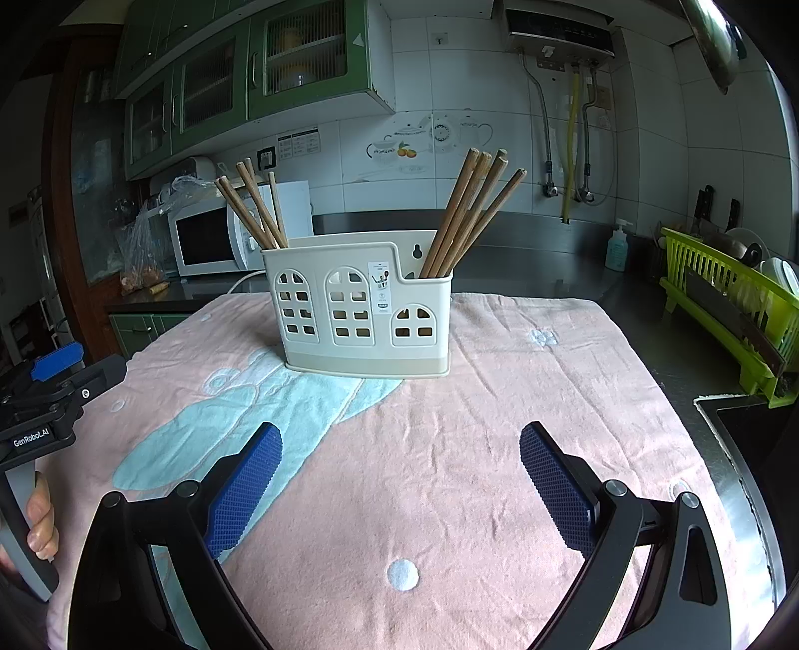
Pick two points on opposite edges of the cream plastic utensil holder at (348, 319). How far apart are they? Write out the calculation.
Actual size ≈ 15.8 cm
Opposite edges: (355, 233), (361, 376)
Size in the image = sqrt((361 - 355)^2 + (376 - 233)^2) = 143 px
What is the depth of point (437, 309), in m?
0.29
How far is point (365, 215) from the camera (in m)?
1.03
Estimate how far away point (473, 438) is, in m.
0.25
